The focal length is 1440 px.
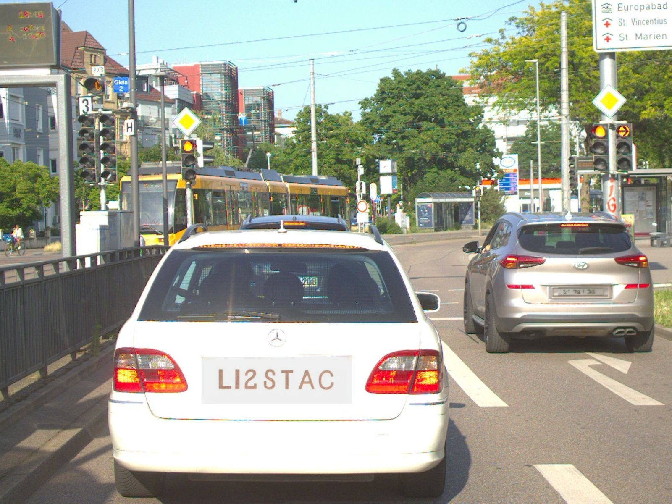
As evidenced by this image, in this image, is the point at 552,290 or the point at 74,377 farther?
the point at 552,290

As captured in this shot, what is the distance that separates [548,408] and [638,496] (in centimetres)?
376

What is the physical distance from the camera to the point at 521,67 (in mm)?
76158

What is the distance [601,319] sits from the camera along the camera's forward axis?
1575 centimetres

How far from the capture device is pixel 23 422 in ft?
32.0

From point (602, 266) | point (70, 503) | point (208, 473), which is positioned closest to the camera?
point (208, 473)

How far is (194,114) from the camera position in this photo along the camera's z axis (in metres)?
28.2

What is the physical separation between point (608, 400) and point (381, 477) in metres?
5.94

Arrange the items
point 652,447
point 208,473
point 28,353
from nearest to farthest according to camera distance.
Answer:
point 208,473 → point 652,447 → point 28,353

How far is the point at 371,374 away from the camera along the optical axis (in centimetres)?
682

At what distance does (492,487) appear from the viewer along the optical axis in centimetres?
841

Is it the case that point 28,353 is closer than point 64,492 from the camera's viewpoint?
No

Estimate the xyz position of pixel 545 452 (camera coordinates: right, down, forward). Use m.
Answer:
(1.40, 1.33, 9.60)

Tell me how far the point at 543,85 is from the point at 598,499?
6754 cm

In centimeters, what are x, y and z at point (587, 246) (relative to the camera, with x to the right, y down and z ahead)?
(278, -6, 1584)

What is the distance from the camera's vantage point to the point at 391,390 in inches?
270

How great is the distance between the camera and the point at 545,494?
26.7 ft

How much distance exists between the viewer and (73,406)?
10.9 meters

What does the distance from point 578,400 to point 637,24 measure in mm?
13199

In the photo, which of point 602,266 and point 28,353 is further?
point 602,266

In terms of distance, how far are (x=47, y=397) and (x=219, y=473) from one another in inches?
168

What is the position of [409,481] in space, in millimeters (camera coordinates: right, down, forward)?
(349, 1080, 6819)

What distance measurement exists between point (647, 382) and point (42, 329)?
583 centimetres
